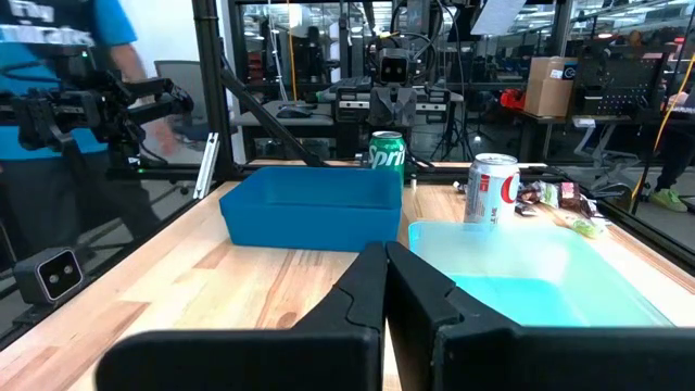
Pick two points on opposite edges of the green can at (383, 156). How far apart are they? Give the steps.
True span ≈ 6.4 cm
Opposite edges: (368, 155), (404, 158)
Span in pixels = √((404 - 368)² + (158 - 155)²) = 36 px
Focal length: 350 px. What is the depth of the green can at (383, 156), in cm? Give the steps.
Depth = focal length · true span / span in pixels = 350 · 6.4 / 36 = 62.2 cm
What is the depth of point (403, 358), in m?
0.08
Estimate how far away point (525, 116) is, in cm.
246.7
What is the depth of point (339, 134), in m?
1.19
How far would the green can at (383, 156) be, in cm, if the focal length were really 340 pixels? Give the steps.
Depth = focal length · true span / span in pixels = 340 · 6.4 / 36 = 60.4 cm
